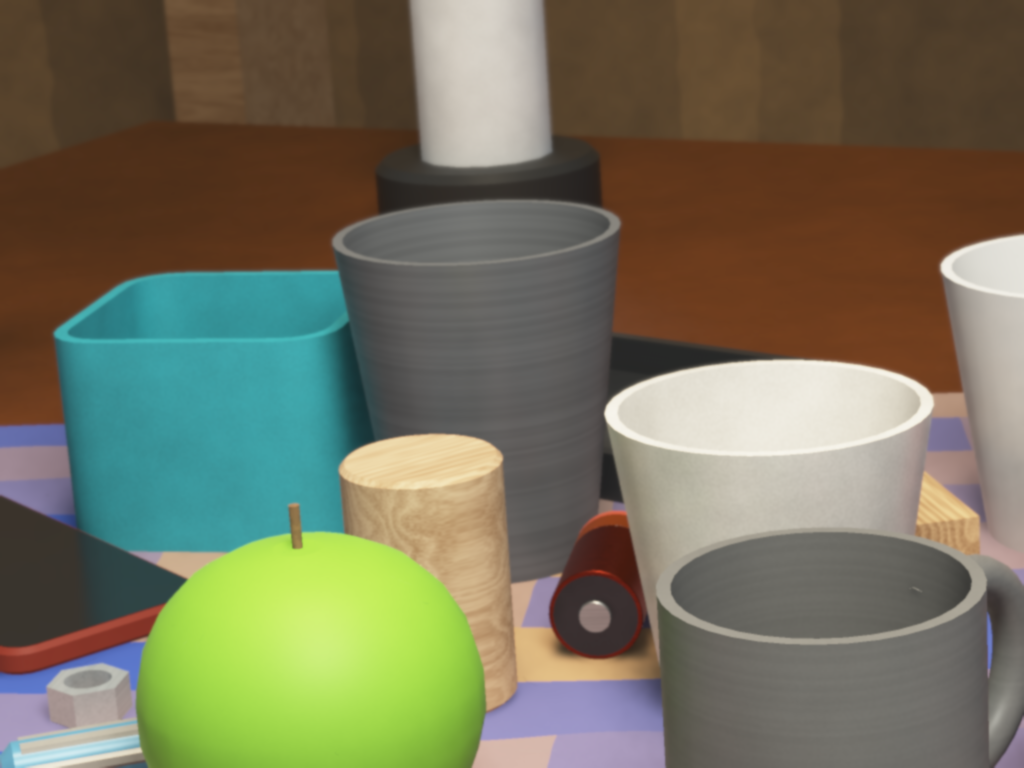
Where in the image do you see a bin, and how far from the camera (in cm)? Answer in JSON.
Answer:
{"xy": [210, 408], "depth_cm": 79.1}

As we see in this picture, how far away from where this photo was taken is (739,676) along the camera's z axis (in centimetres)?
50.6

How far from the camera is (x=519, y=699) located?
26.66 inches

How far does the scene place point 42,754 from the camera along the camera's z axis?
632 mm

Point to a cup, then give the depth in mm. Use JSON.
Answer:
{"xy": [494, 347], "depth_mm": 731}

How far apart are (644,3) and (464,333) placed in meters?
2.668

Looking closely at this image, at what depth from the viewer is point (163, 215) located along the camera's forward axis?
131.1cm

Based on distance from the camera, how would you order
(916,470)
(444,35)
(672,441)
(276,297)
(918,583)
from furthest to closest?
(444,35)
(276,297)
(672,441)
(916,470)
(918,583)

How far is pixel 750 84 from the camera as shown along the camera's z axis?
3.367 meters

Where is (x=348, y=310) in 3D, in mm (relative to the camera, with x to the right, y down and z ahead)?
(-49, -22, 758)

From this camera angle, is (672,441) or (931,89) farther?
(931,89)

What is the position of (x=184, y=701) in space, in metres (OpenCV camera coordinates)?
(-0.072, 0.070, 0.560)

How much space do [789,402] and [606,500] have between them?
0.161 m

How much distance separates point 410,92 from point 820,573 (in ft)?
9.437

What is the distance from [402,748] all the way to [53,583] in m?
0.234

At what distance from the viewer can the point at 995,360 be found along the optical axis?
2.418 feet

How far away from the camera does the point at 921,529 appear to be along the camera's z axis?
0.708 meters

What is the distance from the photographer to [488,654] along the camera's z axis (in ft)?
2.180

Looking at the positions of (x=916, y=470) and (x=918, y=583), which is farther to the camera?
(x=916, y=470)
